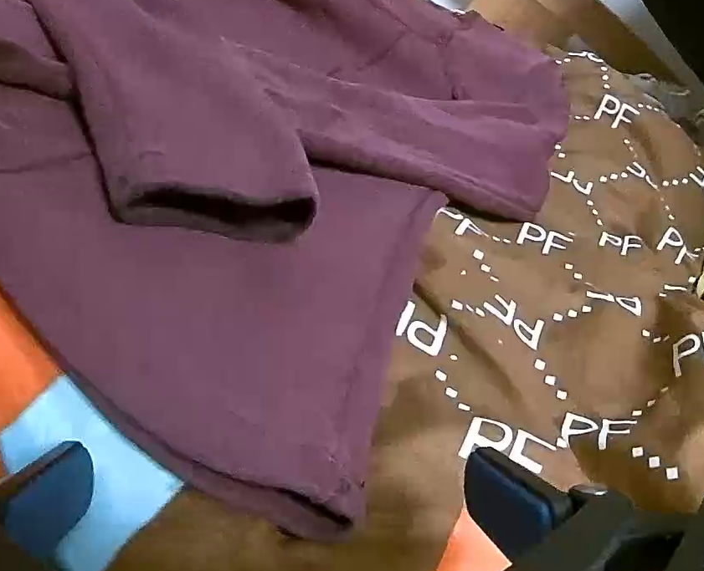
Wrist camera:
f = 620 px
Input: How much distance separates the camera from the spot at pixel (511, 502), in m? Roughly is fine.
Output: Roughly 0.12 m from the viewpoint.
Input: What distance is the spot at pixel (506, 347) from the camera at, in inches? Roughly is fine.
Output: Roughly 11 in.
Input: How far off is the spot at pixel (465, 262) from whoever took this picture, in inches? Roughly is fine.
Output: Roughly 12 in from the viewpoint.
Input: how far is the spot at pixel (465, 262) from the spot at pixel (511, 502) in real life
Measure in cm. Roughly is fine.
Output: The distance is about 20 cm.
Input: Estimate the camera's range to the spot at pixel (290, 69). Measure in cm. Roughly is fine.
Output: Roughly 38 cm from the viewpoint.
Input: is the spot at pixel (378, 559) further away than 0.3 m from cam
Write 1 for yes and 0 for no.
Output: 0
